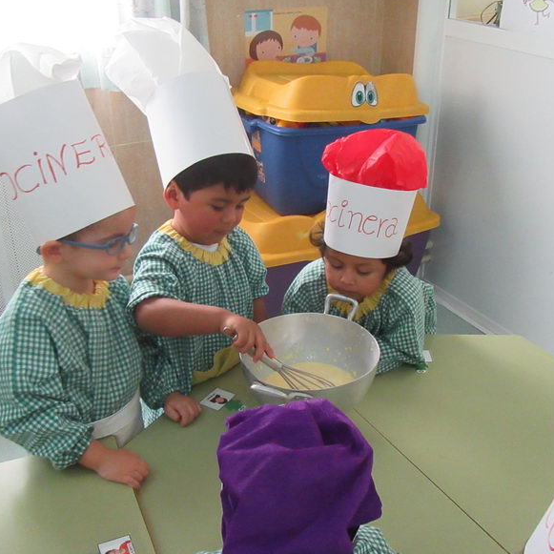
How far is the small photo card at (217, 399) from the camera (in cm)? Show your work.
Edges: (200, 402), (234, 393)
Physical span ~ 5.9 cm
Apparent span = sqrt((234 - 200)**2 + (402 - 393)**2) = 35 px
Focal length ~ 690 px
Depth = focal length * physical span / apparent span = 690 * 5.9 / 35 = 116.3 cm
